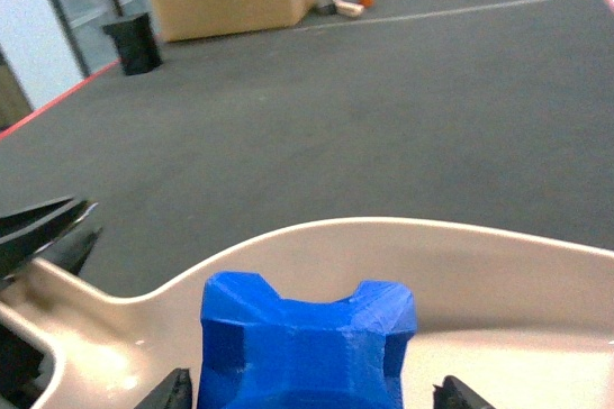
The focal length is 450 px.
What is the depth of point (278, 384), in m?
0.076
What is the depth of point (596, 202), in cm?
45.2
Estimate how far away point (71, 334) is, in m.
0.182
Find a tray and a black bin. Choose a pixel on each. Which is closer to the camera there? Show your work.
Tray: at (530, 312), depth ≈ 18.6 cm
Black bin: at (133, 42), depth ≈ 129.9 cm
Depths: 18.6 < 129.9
Answer: tray
